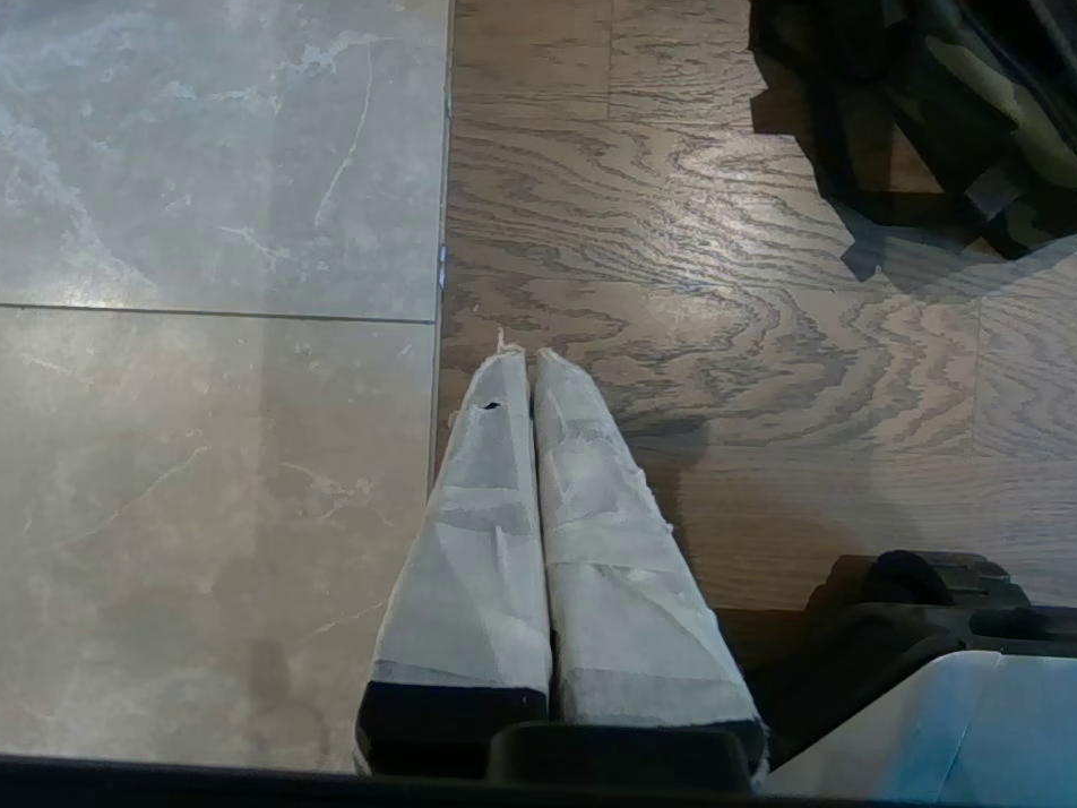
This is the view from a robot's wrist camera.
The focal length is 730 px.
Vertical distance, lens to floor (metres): 0.59
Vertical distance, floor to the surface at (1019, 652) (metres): 0.25
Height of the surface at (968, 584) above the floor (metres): 0.11
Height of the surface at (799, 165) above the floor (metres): 0.00
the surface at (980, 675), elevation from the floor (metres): 0.25
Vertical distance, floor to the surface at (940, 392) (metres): 0.00
